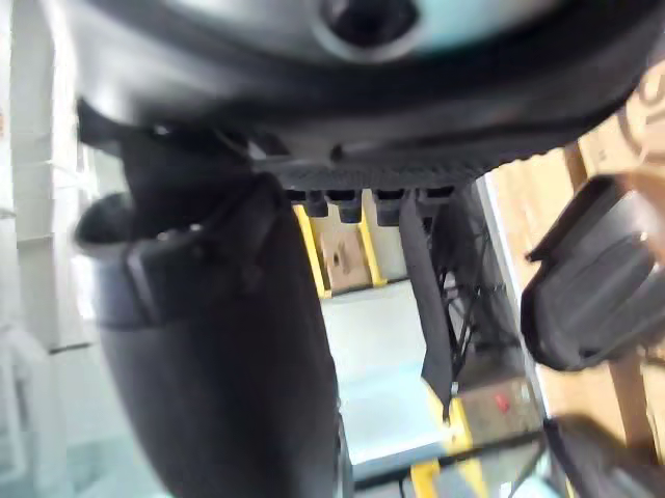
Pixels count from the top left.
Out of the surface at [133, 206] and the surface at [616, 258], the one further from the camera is the surface at [616, 258].
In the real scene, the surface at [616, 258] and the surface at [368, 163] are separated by 31.9 cm, point to point.
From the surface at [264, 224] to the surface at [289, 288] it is 1.4 cm.
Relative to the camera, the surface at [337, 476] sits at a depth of 7.9 cm.
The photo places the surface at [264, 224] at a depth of 5.6 cm.
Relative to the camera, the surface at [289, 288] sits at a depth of 6.1 cm.
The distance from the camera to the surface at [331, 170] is 7.0 cm.
